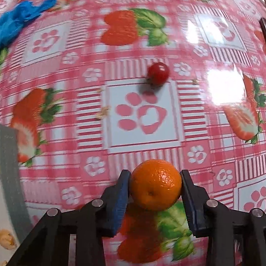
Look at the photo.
Now determine: the surface at (106,30) or the orange mandarin at pixel (155,184), which is farther from the camera? The surface at (106,30)
Distance of the small red tomato at pixel (159,73) from the lens in m? Approx. 0.134 m
Depth to the surface at (174,166), please. I need it in m. Approx. 0.139 m
What's the camera's distance to the surface at (41,146) in m? Approx. 0.145 m
How far off is the surface at (41,99) from whoever took this picture in m? Approx. 0.153 m
How far off is the surface at (126,73) from whoever took this picture in m? Approx. 0.154 m
What distance is the surface at (85,62) from the camera at in m? Approx. 0.158 m
Q: distance between the small red tomato at pixel (159,73) and the orange mandarin at pixel (155,184) in m? Approx. 0.096 m
